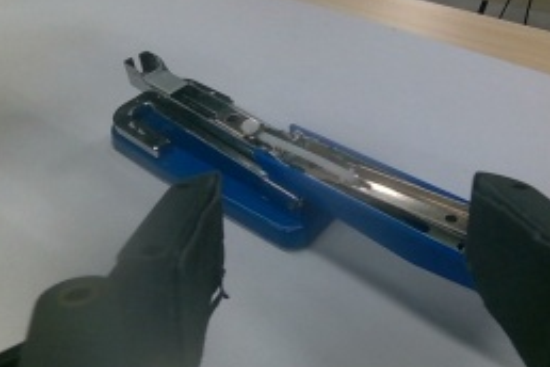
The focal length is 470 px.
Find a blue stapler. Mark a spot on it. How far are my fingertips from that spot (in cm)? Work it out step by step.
Where the fingertips would meet: pixel (340, 203), depth: about 11.2 cm
Blue stapler: pixel (299, 182), depth: about 18.5 cm
Forward = object depth - fingertip depth = 18.5 - 11.2 = 7.3 cm
Right of the fingertips: about -1.1 cm
Down from the fingertips: about -0.4 cm
Distance = sqrt(forward^2 + right^2 + down^2) = sqrt(7.3^2 + (-1.1)^2 + (-0.4)^2) = 7.4 cm
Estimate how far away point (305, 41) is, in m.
0.323
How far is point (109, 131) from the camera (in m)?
0.260
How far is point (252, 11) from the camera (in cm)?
36.4
